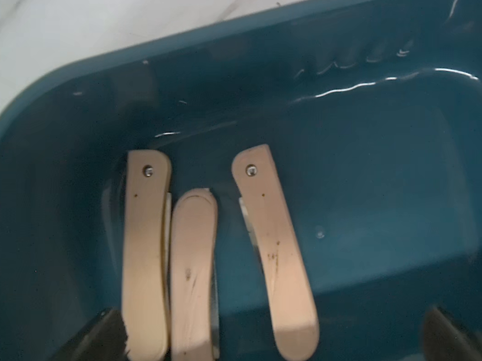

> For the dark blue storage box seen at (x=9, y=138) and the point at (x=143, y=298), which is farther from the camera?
the point at (x=143, y=298)
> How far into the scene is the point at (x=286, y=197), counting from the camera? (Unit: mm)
160 millimeters
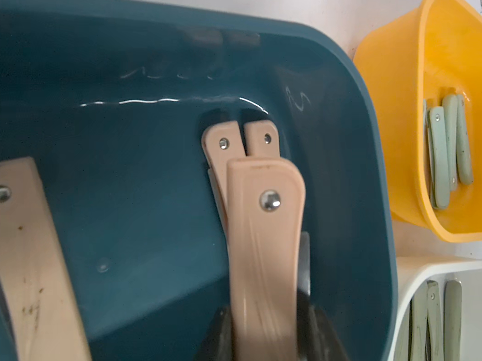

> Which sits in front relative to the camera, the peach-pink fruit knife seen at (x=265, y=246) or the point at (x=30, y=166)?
the peach-pink fruit knife seen at (x=265, y=246)
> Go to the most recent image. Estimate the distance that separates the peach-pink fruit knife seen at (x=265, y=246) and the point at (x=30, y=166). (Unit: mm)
95 millimeters
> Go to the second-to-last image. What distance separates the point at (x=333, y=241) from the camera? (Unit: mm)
158 millimeters
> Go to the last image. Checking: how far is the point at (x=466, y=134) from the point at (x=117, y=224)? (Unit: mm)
359 millimeters
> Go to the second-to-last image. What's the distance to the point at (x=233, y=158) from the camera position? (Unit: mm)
162 millimeters
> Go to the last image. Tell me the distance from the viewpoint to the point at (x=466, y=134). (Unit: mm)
321 millimeters
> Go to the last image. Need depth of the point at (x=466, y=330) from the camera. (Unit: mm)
319 millimeters
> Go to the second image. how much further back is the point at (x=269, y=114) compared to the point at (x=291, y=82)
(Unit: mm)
29 millimeters
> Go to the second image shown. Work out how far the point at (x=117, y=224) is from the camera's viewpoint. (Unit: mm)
146 millimeters
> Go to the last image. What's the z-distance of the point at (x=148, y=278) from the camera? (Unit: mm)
155 millimeters
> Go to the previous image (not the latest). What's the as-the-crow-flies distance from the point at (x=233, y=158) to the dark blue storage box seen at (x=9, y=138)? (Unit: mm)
91 millimeters
